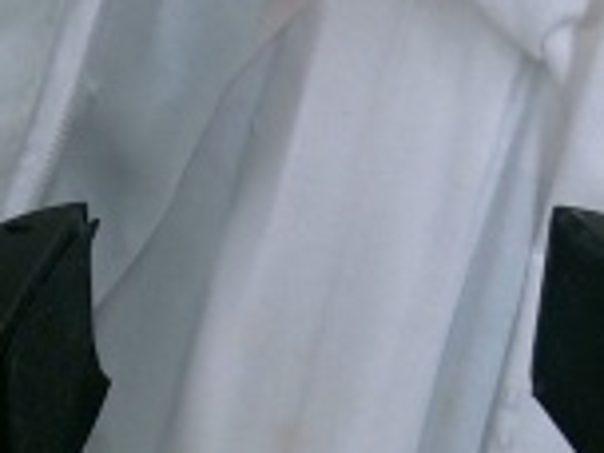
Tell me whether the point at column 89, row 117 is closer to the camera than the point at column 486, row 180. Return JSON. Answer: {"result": true}
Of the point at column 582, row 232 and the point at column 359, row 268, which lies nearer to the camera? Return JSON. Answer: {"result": "point at column 582, row 232"}
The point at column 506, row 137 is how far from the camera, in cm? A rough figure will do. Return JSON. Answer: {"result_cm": 23}
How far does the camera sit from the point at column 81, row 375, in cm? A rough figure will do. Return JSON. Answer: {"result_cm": 10}
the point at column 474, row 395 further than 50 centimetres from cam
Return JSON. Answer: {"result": false}
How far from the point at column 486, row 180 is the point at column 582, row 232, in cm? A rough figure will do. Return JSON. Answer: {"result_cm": 13}
